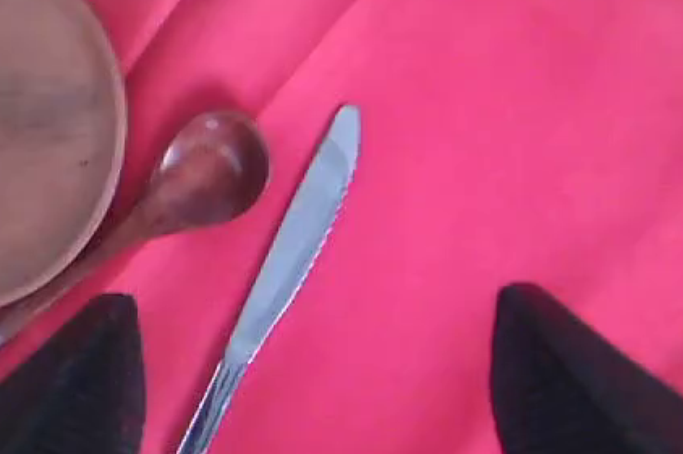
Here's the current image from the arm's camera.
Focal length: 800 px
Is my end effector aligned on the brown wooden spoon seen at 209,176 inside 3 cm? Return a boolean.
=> False
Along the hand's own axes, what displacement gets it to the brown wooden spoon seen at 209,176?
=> Left: 3.5 cm, down: 4.8 cm, forward: 17.1 cm
